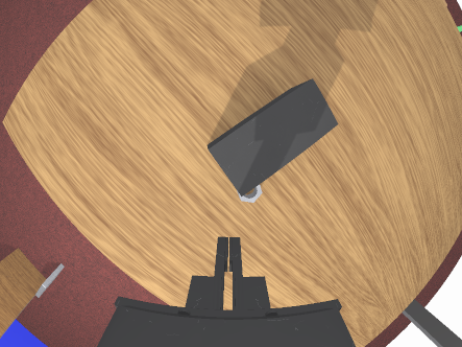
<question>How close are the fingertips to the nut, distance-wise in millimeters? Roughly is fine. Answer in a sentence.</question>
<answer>From the end effector fingertips to the nut it is 54 millimetres.</answer>
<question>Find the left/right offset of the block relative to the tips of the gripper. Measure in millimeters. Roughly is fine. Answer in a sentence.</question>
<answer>The horizontal offset in the image from the tool tip to the block is 29 millimetres to the right.</answer>
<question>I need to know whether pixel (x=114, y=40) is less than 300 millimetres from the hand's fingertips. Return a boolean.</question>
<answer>True</answer>
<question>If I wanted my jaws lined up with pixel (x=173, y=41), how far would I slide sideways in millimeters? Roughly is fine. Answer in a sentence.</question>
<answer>The horizontal offset in the image from the tool tip to pixel (x=173, y=41) is 48 millimetres to the left.</answer>
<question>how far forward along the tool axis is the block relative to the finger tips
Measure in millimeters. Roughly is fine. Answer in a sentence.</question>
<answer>The forward offset of the block from the gripper's fingertips along the approach axis is 19 millimetres.</answer>
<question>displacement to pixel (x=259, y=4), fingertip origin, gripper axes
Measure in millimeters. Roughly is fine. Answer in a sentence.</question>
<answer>Relative to the jaws and in their own frame, pixel (x=259, y=4) is 28 millimetres to the right, 192 millimetres up and 71 millimetres forward.</answer>
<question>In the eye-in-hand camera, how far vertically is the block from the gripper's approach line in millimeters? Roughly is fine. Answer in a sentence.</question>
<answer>In the eye-in-hand camera, the up/down gap between the gripper's aim and the block is 69 millimetres up.</answer>
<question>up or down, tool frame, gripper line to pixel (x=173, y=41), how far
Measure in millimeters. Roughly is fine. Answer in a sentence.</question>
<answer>Seen from the wrist camera, pixel (x=173, y=41) sits off the gripper axis vertically, at 149 millimetres up.</answer>
